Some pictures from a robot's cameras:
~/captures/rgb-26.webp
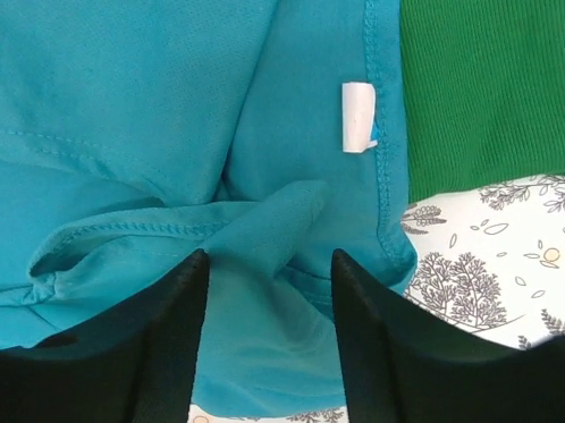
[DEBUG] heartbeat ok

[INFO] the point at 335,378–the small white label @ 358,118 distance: 115mm
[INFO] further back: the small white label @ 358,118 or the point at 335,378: the point at 335,378
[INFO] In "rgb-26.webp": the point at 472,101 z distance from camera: 182mm
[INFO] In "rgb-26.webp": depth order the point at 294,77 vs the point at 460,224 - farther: the point at 460,224
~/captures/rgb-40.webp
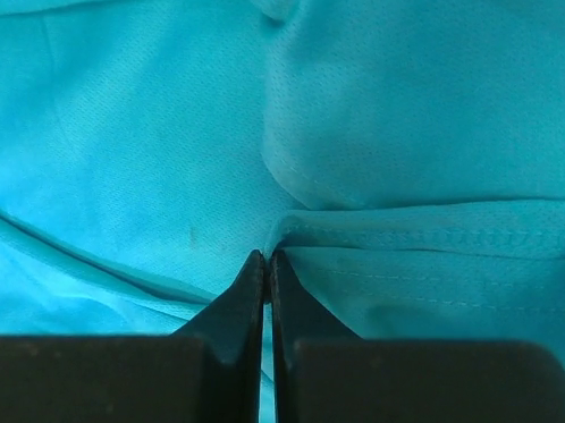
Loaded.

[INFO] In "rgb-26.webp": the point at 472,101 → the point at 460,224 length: 61mm
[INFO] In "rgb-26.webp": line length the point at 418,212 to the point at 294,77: 92mm
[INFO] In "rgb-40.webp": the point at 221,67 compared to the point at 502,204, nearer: the point at 502,204
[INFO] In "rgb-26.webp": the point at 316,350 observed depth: 187mm
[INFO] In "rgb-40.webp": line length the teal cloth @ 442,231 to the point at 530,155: 29mm
